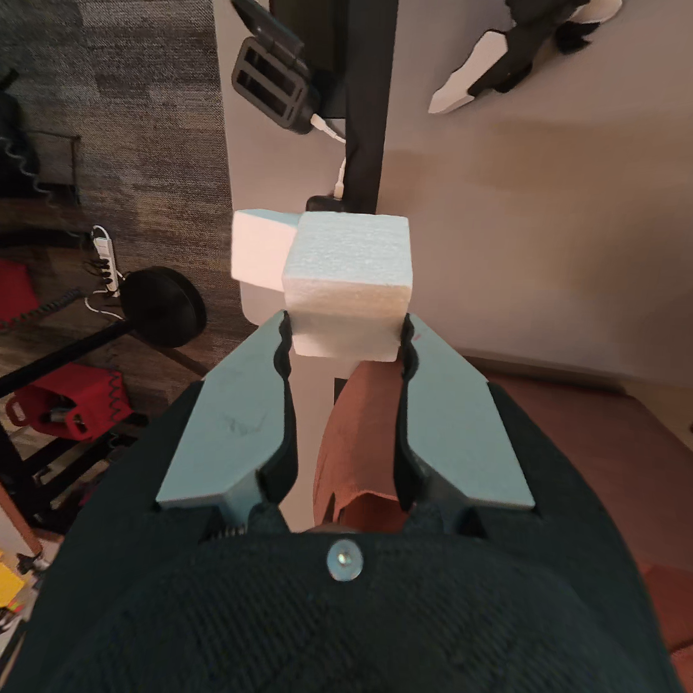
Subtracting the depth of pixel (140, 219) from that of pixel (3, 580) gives 25 cm.
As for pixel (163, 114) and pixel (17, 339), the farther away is pixel (17, 339).
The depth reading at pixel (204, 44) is 99 cm.
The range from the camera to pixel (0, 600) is 157 cm.
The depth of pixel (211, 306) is 142 cm.
